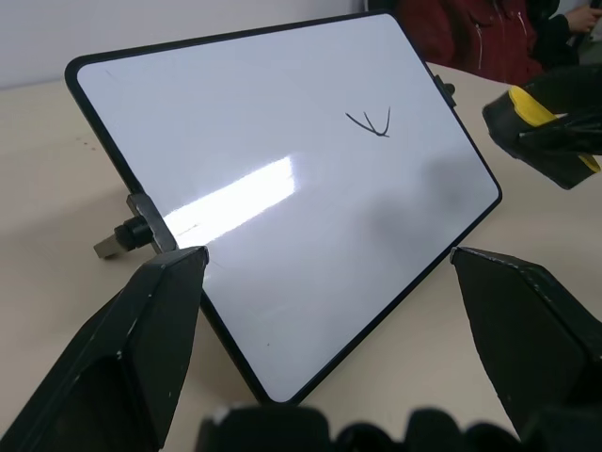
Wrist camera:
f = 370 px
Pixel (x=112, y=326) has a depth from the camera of 6.3 centimeters.
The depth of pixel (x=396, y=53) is 31.9 centimeters.
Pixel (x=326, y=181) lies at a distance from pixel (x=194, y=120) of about 8.7 centimeters.
